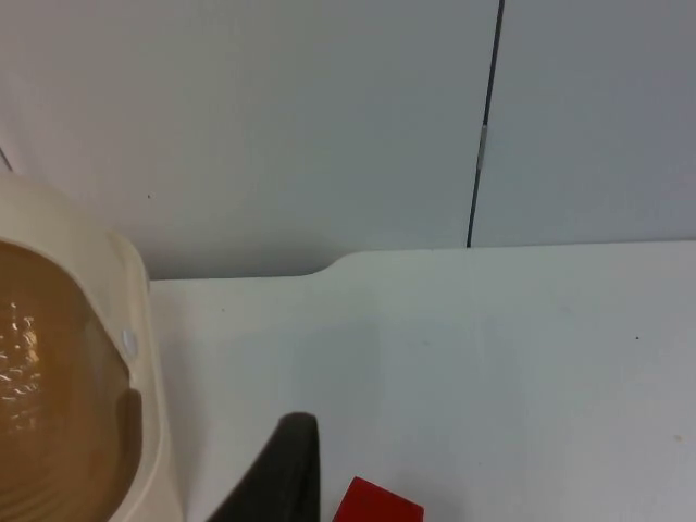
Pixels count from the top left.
Prompt: Tell me how far into the scene the spot at pixel 179,485 sits, measured from the camera. Measure in mm.
Response: 493 millimeters

Prompt: Say the depth of the spot at pixel 489,323. Measure in mm.
Response: 577 millimeters

Prompt: Let me know the depth of the spot at pixel 381,79. Measure in mm.
Response: 495 millimeters

Prompt: What is the direct line distance between the spot at pixel 179,485 and the spot at pixel 33,70? Measure in mm.
Response: 325 millimeters

Prompt: Which has the lower depth value, the spot at pixel 268,182 or the spot at pixel 33,70?
Response: the spot at pixel 33,70

Prompt: If I'm looking through this camera, how far away is the spot at pixel 305,79? Measure in mm.
Response: 495 millimeters

